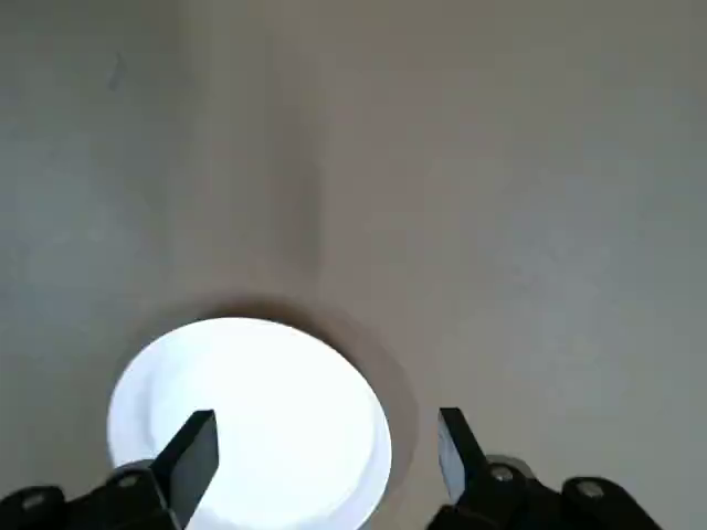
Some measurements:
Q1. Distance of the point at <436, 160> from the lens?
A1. 24.3 centimeters

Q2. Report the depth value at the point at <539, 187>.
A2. 24.4 centimeters

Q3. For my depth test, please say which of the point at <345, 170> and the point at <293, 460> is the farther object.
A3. The point at <293, 460>

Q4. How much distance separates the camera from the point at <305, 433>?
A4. 29.5 centimeters

